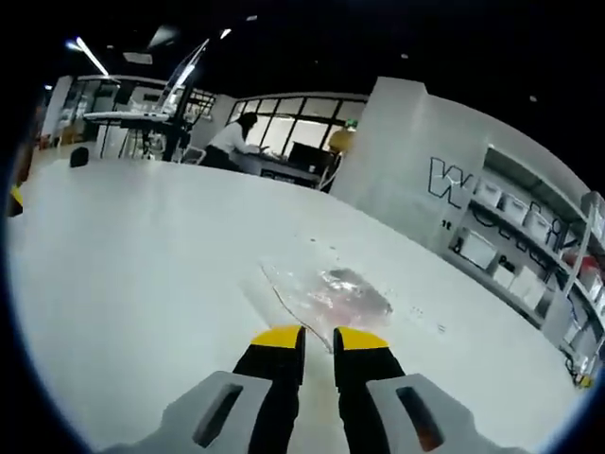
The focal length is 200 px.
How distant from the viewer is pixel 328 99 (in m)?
3.345

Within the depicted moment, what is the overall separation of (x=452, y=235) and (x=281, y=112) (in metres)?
4.345

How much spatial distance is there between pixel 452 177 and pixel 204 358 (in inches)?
108.18

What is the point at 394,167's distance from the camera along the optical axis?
2265mm

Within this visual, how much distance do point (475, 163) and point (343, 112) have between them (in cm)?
246.5

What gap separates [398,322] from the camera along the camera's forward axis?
0.198m

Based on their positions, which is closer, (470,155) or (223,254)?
(223,254)

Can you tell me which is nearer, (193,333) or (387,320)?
(193,333)

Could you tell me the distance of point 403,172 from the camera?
2273 mm

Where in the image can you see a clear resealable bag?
(329,291)

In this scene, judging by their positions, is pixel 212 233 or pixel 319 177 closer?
pixel 212 233

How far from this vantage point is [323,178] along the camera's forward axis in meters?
2.618

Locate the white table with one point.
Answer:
(142, 273)

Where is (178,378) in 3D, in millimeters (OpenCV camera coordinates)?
(-71, 75, 66)

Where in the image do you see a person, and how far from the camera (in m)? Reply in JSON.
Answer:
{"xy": [230, 140], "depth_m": 1.900}

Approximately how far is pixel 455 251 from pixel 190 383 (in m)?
2.380

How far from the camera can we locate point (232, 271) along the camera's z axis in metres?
0.174

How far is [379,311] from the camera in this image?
0.672ft

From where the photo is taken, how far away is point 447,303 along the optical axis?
0.299 metres

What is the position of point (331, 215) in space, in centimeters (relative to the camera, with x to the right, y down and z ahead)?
(5.1, -6.0, 58.9)
